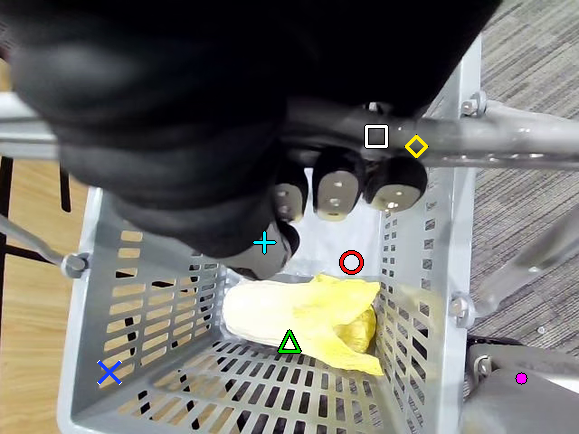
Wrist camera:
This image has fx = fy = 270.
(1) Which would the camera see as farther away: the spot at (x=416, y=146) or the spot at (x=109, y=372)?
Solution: spot at (x=109, y=372)
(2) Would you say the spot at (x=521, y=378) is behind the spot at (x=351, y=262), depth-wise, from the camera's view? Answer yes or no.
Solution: No.
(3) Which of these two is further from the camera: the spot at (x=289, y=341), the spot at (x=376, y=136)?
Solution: spot at (x=289, y=341)
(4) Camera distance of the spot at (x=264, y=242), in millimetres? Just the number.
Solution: 86
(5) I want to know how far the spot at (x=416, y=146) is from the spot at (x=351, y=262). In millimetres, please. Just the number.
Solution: 277
